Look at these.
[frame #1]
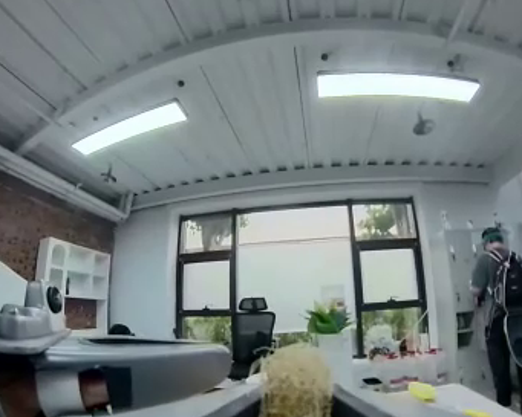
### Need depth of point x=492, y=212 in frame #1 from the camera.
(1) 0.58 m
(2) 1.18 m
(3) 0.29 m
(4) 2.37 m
4

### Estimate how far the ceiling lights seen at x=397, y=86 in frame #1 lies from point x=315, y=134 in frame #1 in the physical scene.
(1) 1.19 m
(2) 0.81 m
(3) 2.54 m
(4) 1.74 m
1

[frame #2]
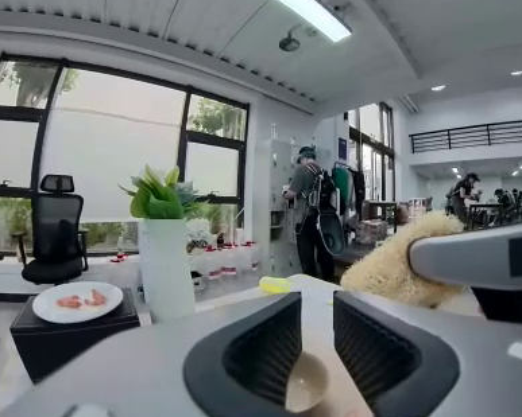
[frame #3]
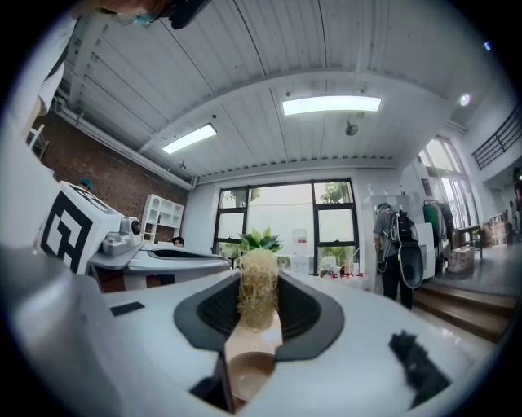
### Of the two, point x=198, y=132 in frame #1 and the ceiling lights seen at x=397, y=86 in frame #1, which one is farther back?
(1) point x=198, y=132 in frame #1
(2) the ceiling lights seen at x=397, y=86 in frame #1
1

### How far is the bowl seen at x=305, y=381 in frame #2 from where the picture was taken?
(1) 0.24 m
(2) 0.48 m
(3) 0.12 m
1

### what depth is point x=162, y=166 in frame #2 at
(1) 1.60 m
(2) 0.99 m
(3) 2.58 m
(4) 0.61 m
3

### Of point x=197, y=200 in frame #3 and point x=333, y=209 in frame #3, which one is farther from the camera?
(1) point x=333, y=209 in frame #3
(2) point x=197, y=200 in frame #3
2

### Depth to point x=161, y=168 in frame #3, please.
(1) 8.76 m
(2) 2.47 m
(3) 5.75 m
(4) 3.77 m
2

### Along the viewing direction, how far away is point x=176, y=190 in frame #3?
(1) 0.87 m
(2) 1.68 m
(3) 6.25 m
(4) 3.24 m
4

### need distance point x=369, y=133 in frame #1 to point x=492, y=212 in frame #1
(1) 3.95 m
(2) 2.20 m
2

